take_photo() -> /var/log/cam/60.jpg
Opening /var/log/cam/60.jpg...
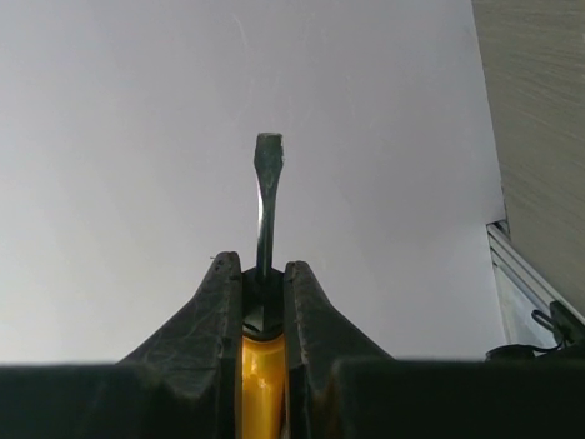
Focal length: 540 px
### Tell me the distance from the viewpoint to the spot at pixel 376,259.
36.4 inches

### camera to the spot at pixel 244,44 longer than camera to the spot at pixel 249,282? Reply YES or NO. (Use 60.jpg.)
YES

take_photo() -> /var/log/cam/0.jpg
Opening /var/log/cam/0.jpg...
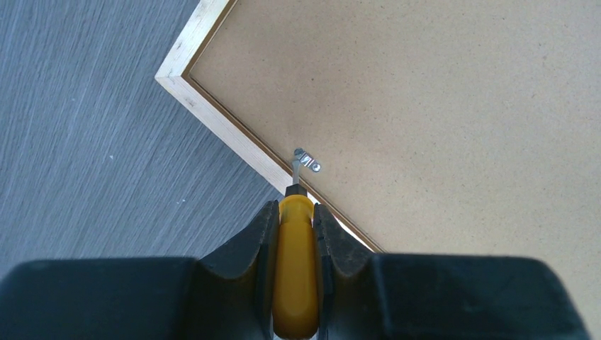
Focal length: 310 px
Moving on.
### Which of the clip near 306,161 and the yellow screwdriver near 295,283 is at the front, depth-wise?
The yellow screwdriver

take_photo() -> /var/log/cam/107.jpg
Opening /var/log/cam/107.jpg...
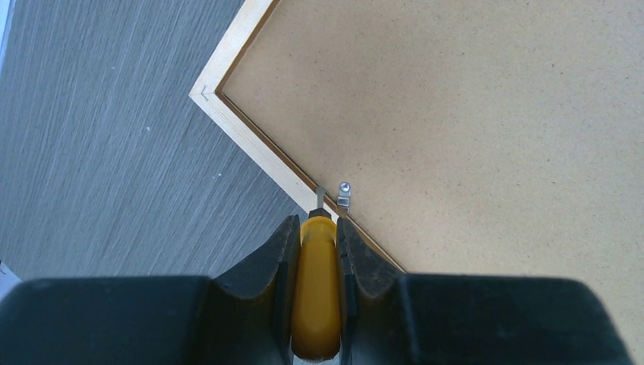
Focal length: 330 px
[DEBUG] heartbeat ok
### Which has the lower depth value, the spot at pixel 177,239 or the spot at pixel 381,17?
The spot at pixel 381,17

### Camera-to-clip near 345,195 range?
8.5 inches

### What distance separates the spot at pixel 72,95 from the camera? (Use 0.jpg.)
9.7 inches

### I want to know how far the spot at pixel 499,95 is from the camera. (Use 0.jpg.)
7.1 inches

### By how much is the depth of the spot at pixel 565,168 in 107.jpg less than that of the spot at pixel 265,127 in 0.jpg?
1.6 inches

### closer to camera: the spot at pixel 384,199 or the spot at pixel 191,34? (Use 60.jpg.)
The spot at pixel 191,34

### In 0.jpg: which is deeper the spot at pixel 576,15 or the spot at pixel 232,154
The spot at pixel 232,154

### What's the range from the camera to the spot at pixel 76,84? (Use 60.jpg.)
30.0 inches

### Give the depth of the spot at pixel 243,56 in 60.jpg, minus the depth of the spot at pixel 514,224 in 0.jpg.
22.2 inches

